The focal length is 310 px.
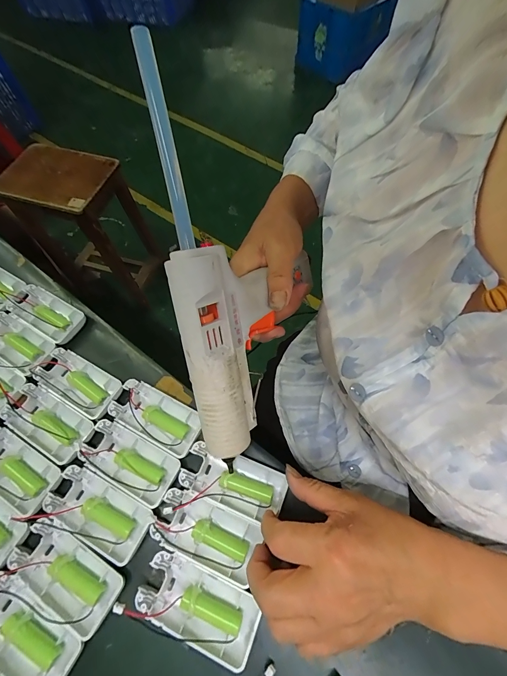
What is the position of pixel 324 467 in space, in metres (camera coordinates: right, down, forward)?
(0.081, 0.148, 0.350)

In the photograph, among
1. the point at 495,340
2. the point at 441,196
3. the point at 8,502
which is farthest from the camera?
the point at 8,502

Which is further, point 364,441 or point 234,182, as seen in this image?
point 234,182

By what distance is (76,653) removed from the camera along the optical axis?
230 millimetres

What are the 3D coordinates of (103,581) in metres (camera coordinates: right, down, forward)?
(-0.123, 0.201, 0.253)

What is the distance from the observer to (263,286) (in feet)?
0.895

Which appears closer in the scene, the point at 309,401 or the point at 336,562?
the point at 336,562

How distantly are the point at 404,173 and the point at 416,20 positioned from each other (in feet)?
0.271

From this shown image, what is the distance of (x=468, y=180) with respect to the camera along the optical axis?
0.581ft

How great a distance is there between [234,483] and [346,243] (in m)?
0.235

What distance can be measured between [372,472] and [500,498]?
148 mm

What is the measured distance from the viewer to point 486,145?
0.168m

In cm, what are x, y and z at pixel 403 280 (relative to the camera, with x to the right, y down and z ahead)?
(10.8, -4.2, 22.1)

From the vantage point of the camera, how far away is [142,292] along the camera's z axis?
1105mm

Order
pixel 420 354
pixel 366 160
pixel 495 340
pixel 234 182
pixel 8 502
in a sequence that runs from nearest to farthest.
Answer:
1. pixel 495 340
2. pixel 420 354
3. pixel 366 160
4. pixel 8 502
5. pixel 234 182

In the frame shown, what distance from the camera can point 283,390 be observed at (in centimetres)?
39.9

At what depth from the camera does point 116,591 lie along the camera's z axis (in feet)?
0.809

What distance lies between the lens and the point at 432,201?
0.196 meters

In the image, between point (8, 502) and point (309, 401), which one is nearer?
point (8, 502)

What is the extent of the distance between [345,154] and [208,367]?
0.686ft

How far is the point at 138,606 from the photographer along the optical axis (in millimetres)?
240

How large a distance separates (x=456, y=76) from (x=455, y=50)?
0.014 metres

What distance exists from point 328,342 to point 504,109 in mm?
191
